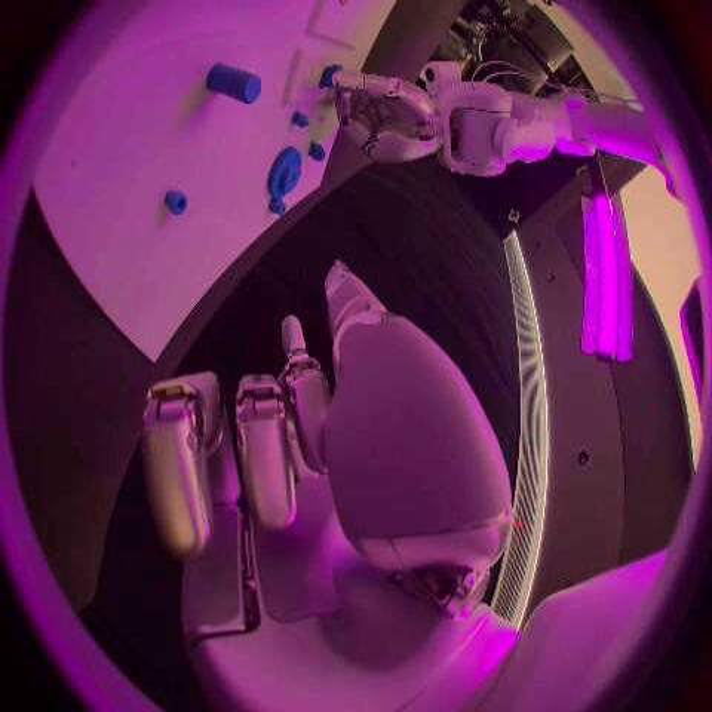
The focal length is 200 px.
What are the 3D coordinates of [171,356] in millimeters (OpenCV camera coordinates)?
(-241, 1, 204)

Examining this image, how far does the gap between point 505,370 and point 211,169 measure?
1.573 metres

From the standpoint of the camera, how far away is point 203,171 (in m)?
0.109

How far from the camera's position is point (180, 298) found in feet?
0.551

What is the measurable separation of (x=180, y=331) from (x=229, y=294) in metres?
0.102

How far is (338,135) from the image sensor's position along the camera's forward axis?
0.290 meters

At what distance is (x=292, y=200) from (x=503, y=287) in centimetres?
200.3

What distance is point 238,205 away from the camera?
0.182 metres

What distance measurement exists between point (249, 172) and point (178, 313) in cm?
14.9

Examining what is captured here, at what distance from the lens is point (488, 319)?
120.5cm

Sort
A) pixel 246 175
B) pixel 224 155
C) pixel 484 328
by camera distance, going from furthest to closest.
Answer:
1. pixel 484 328
2. pixel 246 175
3. pixel 224 155

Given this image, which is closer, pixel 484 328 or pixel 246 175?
pixel 246 175

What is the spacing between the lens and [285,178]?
0.213 metres

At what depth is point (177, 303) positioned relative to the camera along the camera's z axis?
166 mm

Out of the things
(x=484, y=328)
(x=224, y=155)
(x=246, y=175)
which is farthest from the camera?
(x=484, y=328)

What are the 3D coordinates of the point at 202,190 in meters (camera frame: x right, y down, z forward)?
(-0.127, -0.114, 0.121)

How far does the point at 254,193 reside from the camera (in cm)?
19.6

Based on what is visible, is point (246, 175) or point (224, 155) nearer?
point (224, 155)

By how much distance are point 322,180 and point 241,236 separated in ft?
0.791

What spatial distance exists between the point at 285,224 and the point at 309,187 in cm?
7.4

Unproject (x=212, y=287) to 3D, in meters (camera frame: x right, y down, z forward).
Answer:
(-0.194, -0.077, 0.235)

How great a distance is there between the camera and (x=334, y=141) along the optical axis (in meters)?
0.289
